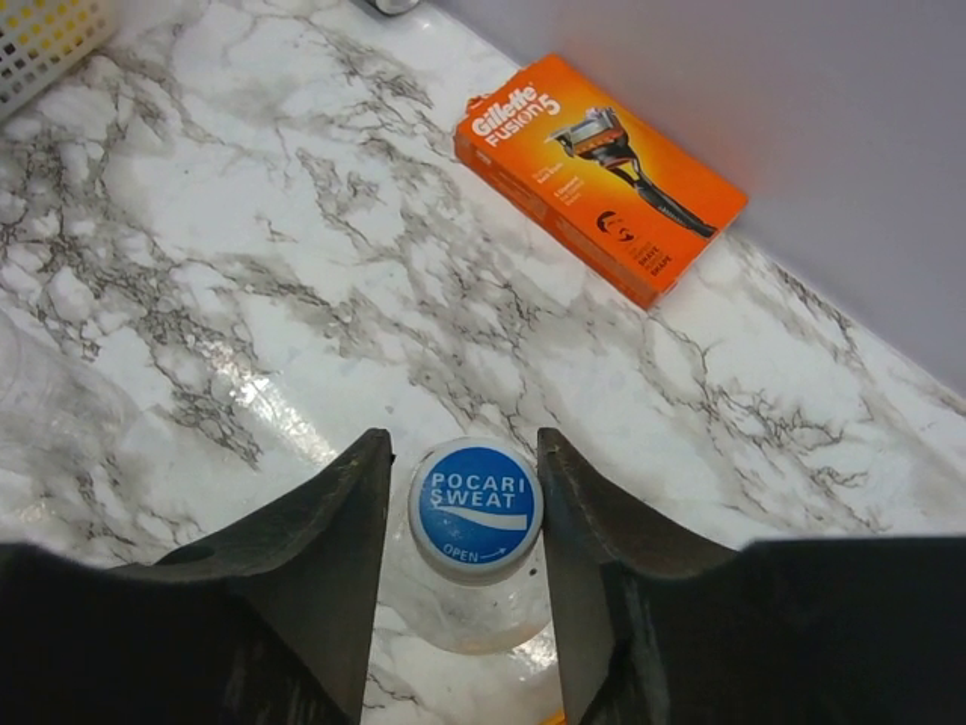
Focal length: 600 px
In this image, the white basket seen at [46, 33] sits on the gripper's left.
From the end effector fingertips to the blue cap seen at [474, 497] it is 2 cm.
